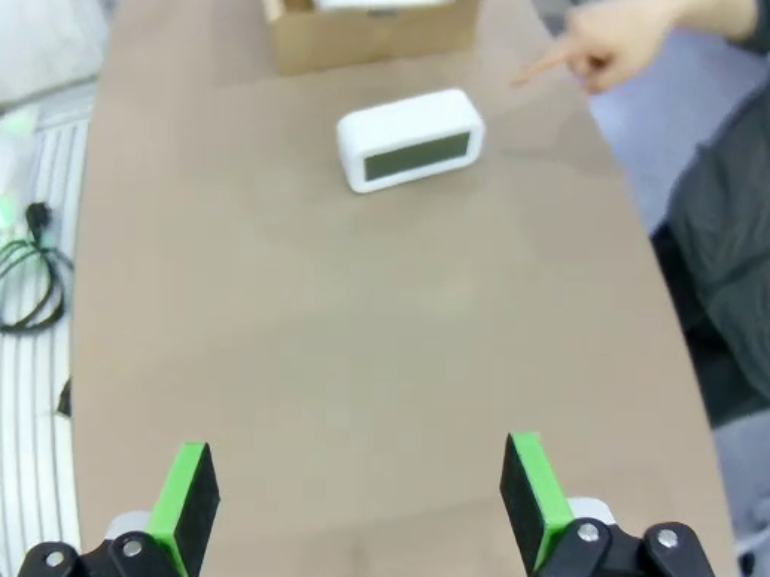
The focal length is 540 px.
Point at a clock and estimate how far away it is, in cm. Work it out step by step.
Position in the image: (414, 137)
Edges: (340, 157), (481, 120)
Size in the image = sqrt((481 - 340)^2 + (157 - 120)^2) = 146 px
True size ≈ 13.9 cm
Depth = focal length * true size / size in the image = 540 * 13.9 / 146 = 51.4 cm
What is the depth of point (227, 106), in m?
0.596
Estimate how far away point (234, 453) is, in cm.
44.9
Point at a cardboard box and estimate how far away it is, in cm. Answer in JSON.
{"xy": [312, 39], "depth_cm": 56.5}
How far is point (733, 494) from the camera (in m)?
1.197
